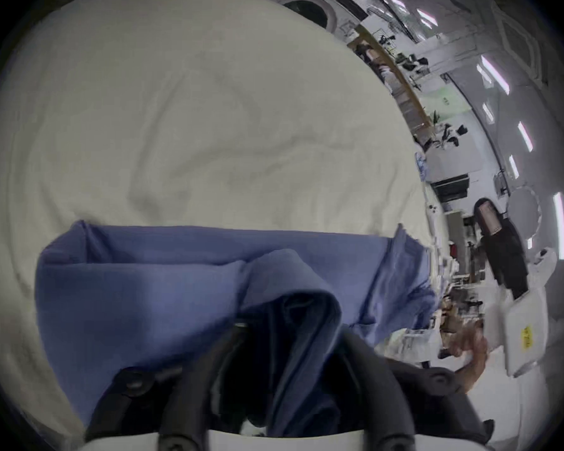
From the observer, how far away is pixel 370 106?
344 millimetres

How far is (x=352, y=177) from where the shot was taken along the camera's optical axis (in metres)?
0.198

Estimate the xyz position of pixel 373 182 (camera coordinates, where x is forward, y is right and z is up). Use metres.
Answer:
(0.232, 0.131, 0.063)

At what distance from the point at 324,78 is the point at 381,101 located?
41.3 centimetres

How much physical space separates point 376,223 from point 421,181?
1.801 ft

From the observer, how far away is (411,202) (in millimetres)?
364

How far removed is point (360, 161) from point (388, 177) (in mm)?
108

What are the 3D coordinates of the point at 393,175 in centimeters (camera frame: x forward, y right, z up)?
(29.9, 21.5, 9.8)

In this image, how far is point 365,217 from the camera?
0.199 meters

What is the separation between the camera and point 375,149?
0.268 meters

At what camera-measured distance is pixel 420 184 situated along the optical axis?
1.669ft

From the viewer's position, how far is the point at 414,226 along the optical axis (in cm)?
35.0

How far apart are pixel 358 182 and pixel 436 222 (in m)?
0.538

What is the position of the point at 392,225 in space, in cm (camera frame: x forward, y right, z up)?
(24.8, 17.3, 0.1)

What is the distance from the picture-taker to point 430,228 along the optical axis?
1.624 feet

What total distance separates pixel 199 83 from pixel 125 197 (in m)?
0.103

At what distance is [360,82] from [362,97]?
0.128 m

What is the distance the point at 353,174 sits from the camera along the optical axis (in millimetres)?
200
